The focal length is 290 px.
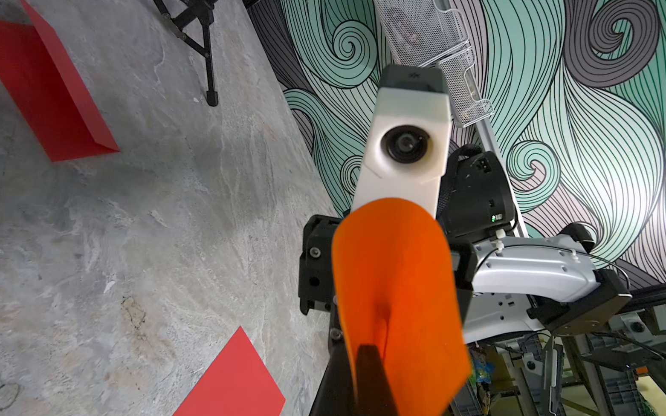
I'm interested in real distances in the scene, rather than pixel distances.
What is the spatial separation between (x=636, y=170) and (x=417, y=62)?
55.2 centimetres

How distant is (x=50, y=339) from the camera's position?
227mm

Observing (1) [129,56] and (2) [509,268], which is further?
(1) [129,56]

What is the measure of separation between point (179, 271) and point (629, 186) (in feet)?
2.97

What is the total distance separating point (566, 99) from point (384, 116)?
0.72 m

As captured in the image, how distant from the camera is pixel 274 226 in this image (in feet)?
1.66

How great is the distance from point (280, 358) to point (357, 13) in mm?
702

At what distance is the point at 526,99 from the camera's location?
0.62 metres

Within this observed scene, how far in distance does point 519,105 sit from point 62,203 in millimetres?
791

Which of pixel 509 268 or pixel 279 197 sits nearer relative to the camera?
pixel 509 268

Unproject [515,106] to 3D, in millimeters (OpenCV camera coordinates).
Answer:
(431, -224, 633)

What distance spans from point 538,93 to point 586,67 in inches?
3.89

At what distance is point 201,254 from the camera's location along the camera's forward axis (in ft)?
1.18

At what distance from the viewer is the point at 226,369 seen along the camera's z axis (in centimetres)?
33.8

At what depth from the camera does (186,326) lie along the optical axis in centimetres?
31.6

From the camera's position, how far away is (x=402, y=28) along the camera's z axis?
58.1cm

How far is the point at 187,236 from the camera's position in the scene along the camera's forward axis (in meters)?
0.35

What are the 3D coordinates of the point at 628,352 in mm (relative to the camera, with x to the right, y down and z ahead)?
(659, 301, 595)

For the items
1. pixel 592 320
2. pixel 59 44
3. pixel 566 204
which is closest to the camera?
pixel 59 44

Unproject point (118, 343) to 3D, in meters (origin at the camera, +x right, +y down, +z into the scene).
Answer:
(-0.180, 0.107, 0.261)

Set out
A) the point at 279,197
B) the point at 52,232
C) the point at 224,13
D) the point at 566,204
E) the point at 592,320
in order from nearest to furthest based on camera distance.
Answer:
the point at 52,232 → the point at 592,320 → the point at 279,197 → the point at 224,13 → the point at 566,204

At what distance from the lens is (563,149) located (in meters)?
0.63
